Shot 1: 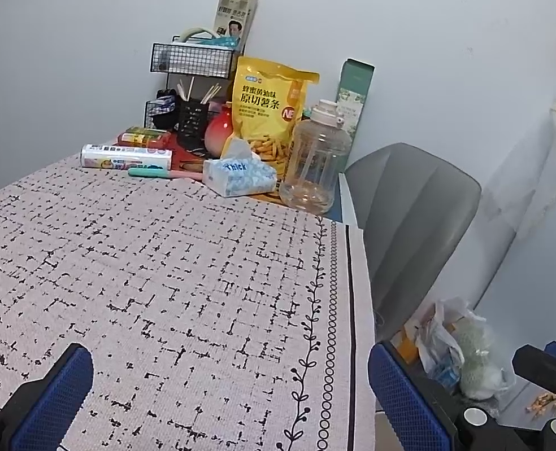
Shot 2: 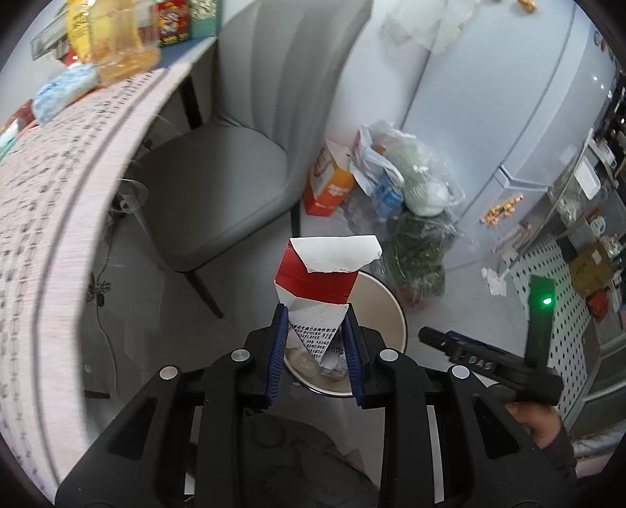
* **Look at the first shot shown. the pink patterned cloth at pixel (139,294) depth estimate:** 15.1 inches
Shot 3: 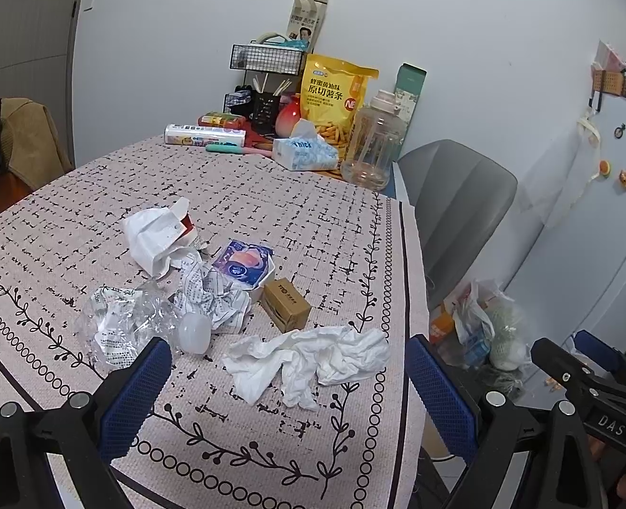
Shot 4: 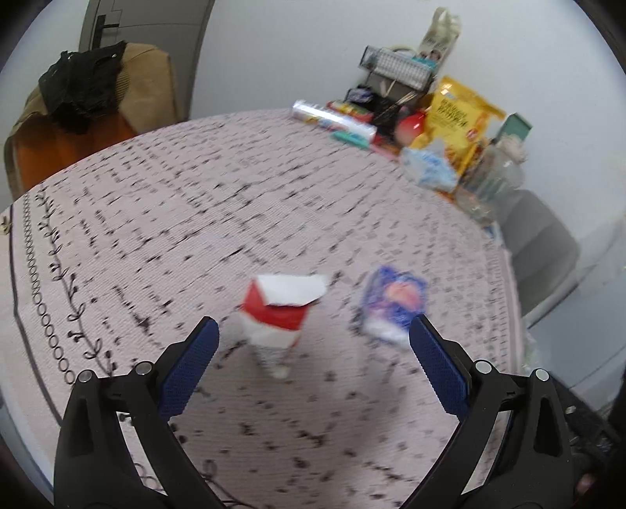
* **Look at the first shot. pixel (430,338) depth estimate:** 43.5 inches
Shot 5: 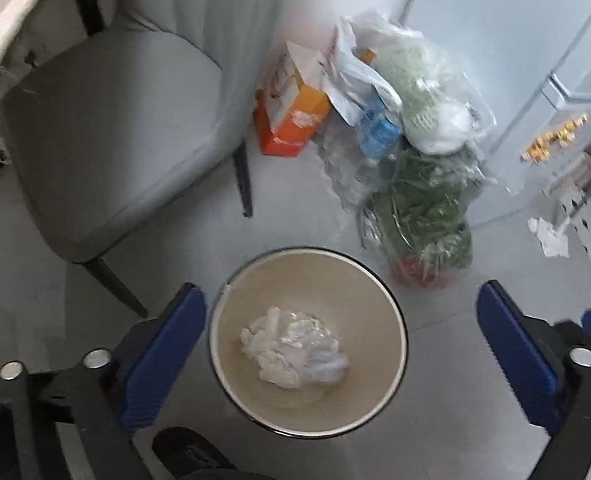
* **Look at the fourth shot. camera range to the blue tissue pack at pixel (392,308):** 7.4 inches
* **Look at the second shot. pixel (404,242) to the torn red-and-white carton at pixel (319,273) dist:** 27.6 inches
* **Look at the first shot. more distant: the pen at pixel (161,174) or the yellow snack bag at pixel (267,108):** the yellow snack bag
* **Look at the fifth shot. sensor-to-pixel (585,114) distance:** 21.8 inches
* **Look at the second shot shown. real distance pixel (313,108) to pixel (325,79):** 2.5 inches
